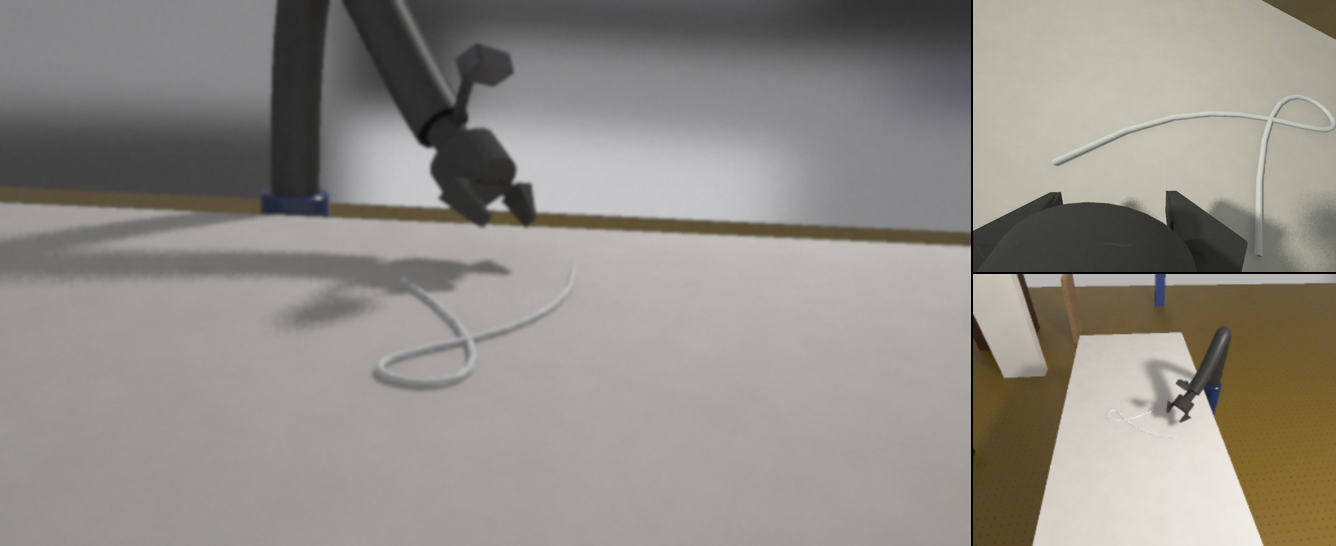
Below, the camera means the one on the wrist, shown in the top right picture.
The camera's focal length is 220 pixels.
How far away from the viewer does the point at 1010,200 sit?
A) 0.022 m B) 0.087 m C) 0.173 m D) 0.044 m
C)
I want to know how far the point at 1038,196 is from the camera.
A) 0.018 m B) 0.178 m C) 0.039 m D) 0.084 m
B)
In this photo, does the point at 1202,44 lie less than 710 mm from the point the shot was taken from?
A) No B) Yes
B)
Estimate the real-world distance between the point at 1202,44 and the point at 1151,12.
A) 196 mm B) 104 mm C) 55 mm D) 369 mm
B)
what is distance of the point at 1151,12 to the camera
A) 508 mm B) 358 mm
B)
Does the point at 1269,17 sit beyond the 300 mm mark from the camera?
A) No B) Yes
B)
